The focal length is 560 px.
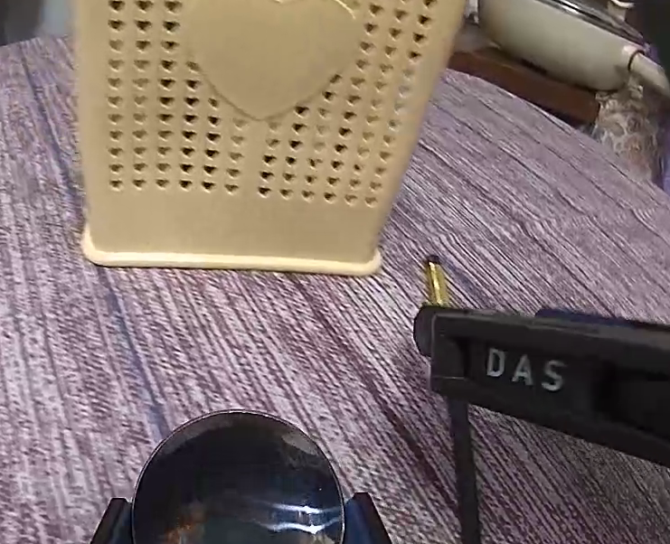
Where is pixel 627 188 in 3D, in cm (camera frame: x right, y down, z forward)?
(27.3, -8.7, 46.4)

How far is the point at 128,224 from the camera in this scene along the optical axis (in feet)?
0.689

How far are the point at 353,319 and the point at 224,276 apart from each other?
56 mm

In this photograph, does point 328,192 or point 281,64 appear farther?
point 328,192

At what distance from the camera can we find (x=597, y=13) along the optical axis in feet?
2.368

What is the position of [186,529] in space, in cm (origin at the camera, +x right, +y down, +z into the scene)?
(-2.9, 5.1, 9.9)

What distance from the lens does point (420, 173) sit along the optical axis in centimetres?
35.4

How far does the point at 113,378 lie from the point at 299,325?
0.245ft

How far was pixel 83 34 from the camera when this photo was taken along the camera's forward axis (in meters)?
0.158

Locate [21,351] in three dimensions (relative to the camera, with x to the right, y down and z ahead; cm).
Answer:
(-11.0, 2.5, 17.1)

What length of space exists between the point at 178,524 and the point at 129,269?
0.464 ft

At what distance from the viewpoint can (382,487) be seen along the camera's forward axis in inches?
6.48

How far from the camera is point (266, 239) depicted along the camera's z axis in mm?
230

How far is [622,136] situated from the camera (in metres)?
0.776

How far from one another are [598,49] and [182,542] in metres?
0.831

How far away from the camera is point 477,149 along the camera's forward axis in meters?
0.419

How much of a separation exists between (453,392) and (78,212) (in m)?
0.198

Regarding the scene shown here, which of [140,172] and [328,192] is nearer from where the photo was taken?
[140,172]

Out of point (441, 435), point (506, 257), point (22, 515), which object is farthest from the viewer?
point (506, 257)

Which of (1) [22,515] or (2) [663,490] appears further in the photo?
(2) [663,490]

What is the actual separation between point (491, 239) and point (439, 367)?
0.192m

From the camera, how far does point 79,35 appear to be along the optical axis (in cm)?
15.8

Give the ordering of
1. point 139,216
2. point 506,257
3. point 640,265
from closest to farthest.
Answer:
point 139,216 < point 506,257 < point 640,265
